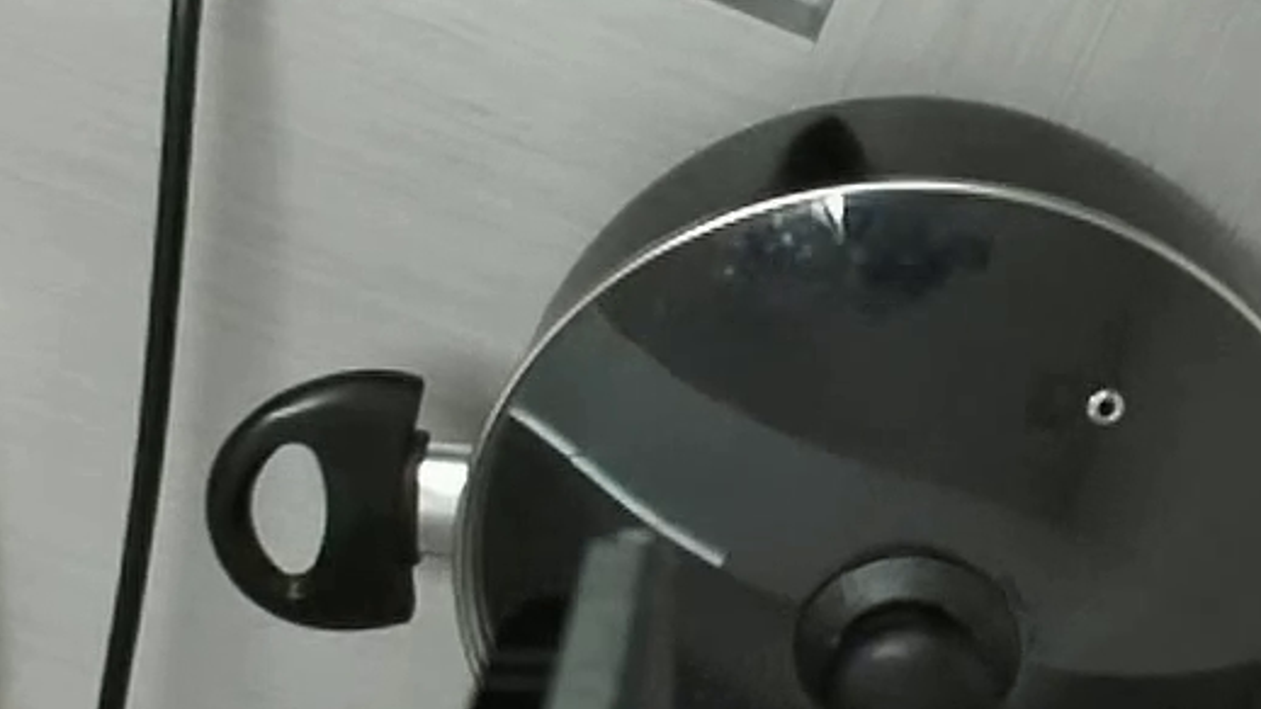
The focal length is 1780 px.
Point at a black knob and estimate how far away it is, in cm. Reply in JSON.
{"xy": [902, 622], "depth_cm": 44.6}
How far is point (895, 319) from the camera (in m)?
0.447
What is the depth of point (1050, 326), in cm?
44.6
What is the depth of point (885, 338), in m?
0.449
